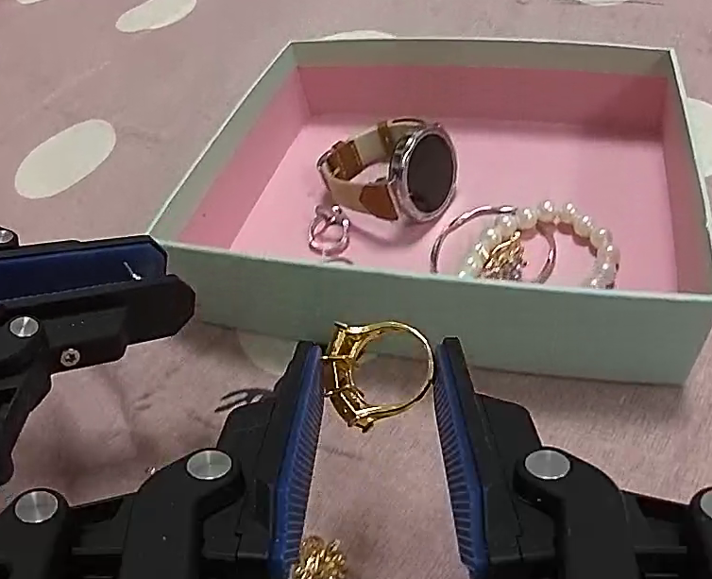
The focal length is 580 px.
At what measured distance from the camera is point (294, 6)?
39.4cm

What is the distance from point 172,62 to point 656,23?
0.332m

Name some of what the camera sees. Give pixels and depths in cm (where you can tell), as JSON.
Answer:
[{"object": "tan-strap watch", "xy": [411, 171], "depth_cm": 23.3}, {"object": "pearl bracelet", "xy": [563, 232]}, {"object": "thin gold ring", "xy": [373, 373]}, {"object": "pale green box", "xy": [467, 312], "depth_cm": 17.7}]

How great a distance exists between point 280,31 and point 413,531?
333 millimetres

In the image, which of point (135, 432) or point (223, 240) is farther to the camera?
point (223, 240)

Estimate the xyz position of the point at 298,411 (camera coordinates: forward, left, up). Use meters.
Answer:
(0.101, 0.010, -0.022)

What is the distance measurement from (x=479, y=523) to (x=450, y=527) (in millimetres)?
99

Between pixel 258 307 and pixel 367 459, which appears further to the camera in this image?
pixel 258 307

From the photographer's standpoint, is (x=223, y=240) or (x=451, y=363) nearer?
(x=451, y=363)

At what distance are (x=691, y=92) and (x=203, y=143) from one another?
0.905 ft

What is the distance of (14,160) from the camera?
1.044 ft

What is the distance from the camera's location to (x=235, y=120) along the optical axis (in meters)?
0.252

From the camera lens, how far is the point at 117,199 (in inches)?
11.17

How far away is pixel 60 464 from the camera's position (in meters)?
0.194

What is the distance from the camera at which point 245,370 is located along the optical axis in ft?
0.719

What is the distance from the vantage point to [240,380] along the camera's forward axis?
0.712ft

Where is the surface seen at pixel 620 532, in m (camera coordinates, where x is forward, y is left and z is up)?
(0.067, -0.034, -0.033)

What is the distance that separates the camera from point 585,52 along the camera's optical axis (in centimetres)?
24.0
